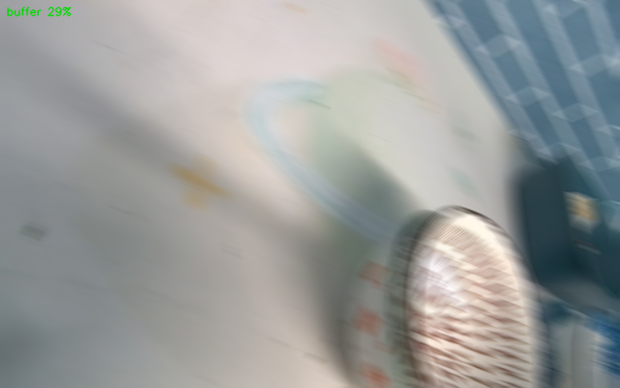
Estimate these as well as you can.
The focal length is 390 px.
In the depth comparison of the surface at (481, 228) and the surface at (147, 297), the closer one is the surface at (147, 297).
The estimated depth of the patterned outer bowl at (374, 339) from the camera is 16.1 cm.
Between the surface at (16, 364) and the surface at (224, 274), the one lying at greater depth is the surface at (224, 274).
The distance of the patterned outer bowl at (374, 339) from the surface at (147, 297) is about 9.3 cm.
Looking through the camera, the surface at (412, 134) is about 33.1 cm away.
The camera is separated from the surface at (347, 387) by 20.4 cm.
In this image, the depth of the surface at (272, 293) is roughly 18.9 cm.
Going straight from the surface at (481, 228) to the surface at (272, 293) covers 11.6 cm.
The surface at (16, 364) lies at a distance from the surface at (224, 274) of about 7.5 cm.
